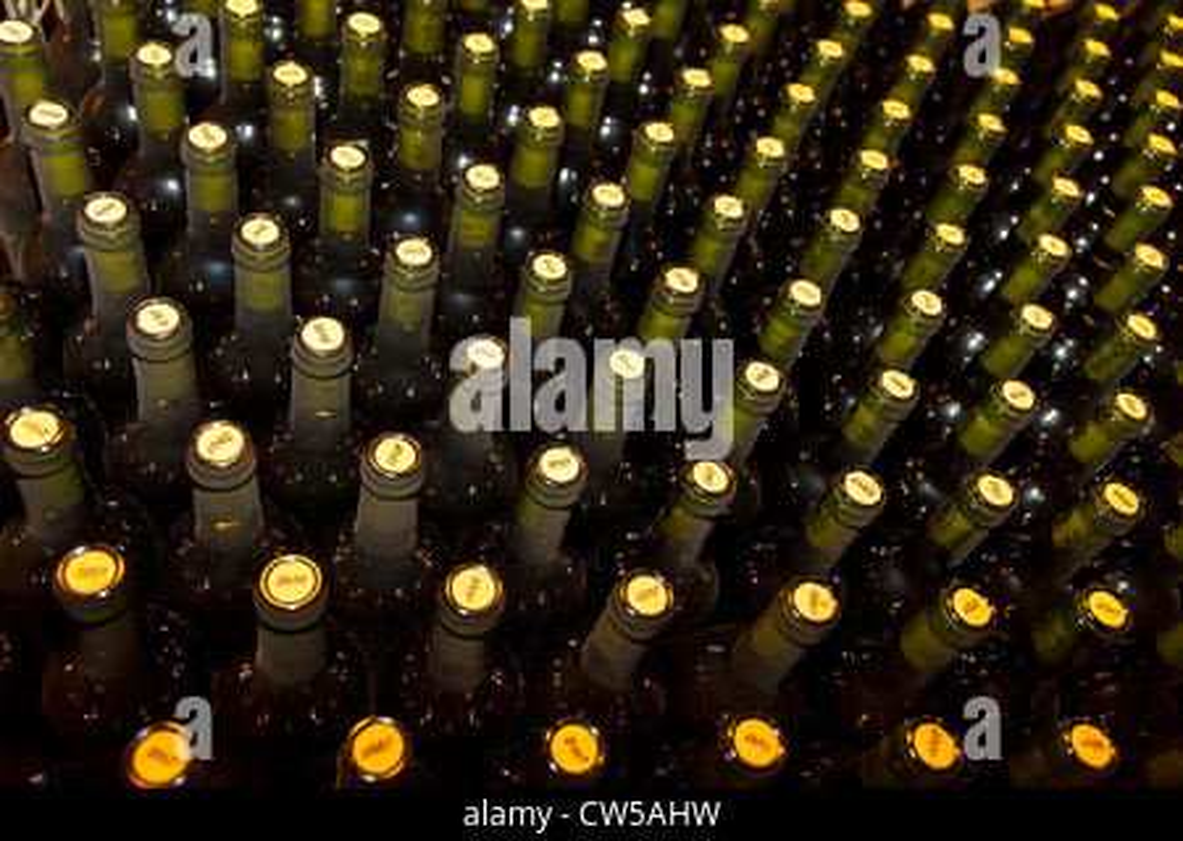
Prompt: Quick one: is the bottle neck at (111, 647) under 4 centimetres wide? (Y/N)
Response: Y

Prompt: What's the camera's distance to the bottle top at (93, 584), in cm?
Response: 56.7 centimetres

Prompt: Determine the physical width of the bottle top at (93, 584). Give it in cm.
Response: 3.0 centimetres

Prompt: From the camera, how far is the wine bottle at (222, 537), in cm?
Response: 63.3 centimetres

